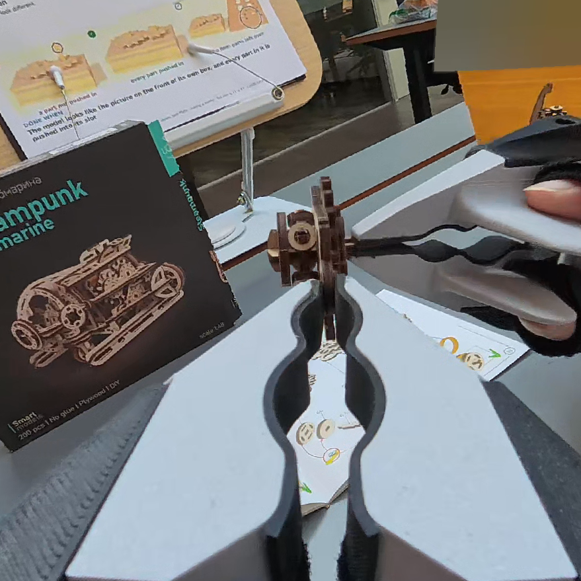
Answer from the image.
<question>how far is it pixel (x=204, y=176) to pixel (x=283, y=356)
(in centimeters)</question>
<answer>482.2</answer>
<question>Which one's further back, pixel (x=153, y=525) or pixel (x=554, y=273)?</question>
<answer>pixel (x=554, y=273)</answer>
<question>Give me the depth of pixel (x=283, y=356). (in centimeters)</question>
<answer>10.2</answer>
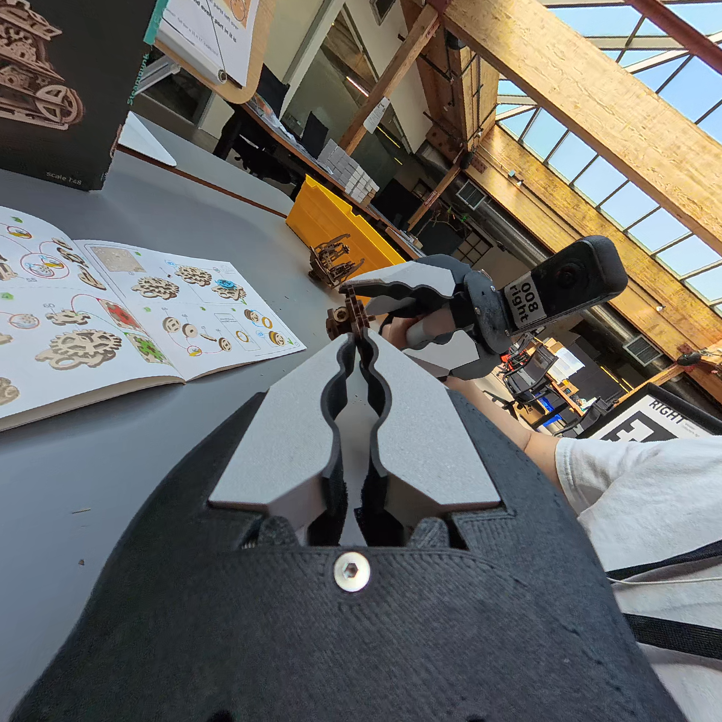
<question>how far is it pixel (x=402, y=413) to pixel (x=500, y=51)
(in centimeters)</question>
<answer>524.3</answer>
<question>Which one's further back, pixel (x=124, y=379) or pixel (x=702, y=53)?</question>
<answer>pixel (x=702, y=53)</answer>
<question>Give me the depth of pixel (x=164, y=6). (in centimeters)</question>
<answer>22.1</answer>
